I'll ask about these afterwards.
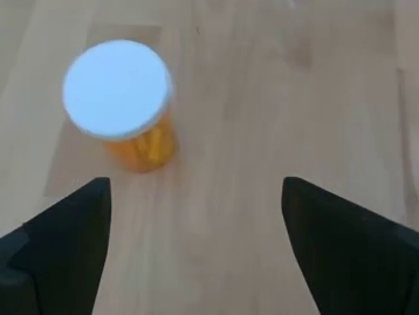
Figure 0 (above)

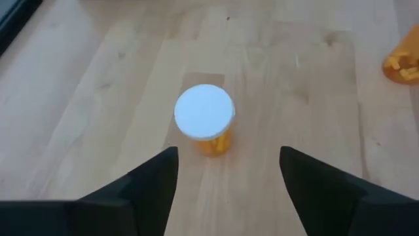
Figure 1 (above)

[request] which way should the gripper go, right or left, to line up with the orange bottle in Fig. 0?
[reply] left
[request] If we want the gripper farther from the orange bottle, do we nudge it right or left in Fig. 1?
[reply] left
